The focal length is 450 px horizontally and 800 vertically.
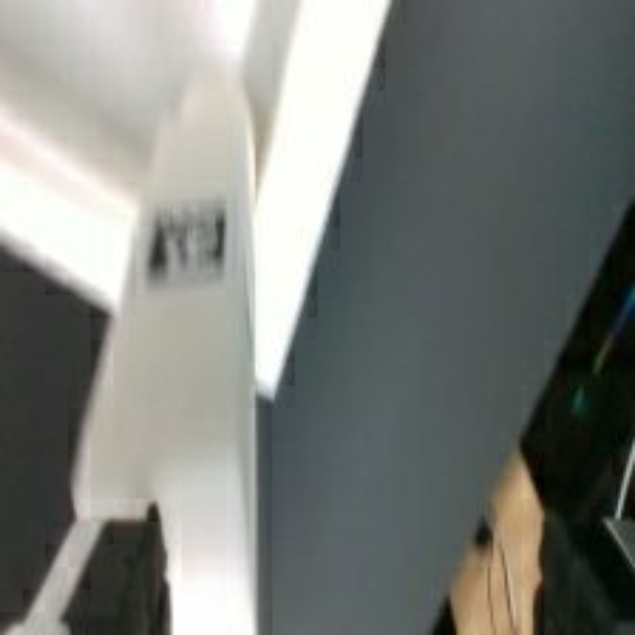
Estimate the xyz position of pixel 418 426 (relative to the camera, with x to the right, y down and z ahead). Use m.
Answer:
(0.059, 0.039, 0.274)

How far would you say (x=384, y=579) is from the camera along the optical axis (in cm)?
31.0

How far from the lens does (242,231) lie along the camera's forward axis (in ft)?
0.420

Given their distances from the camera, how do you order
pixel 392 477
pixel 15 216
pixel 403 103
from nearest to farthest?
pixel 15 216, pixel 403 103, pixel 392 477

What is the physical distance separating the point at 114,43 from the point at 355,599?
24.2 cm

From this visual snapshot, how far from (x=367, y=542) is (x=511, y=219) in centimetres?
14.6

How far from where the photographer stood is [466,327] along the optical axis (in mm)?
257

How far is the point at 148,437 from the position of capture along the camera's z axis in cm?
8.7

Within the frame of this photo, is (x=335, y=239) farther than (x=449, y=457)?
No

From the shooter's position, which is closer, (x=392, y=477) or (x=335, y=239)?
(x=335, y=239)

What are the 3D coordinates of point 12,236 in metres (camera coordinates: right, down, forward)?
(-0.122, -0.017, 0.177)

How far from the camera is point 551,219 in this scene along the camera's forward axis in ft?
0.796

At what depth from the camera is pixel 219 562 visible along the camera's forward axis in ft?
0.300

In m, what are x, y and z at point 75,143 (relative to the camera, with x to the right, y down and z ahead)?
(-0.100, -0.038, 0.182)

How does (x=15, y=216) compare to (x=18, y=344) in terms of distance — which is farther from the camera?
(x=18, y=344)

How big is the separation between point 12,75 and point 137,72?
0.048m

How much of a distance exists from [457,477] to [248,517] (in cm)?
22.6

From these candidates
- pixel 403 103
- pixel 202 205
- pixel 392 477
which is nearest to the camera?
pixel 202 205

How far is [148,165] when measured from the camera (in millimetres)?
202

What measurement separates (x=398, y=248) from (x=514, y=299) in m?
0.073

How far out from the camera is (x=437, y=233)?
0.237 meters

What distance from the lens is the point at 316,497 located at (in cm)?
28.1

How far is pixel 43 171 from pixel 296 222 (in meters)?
0.098
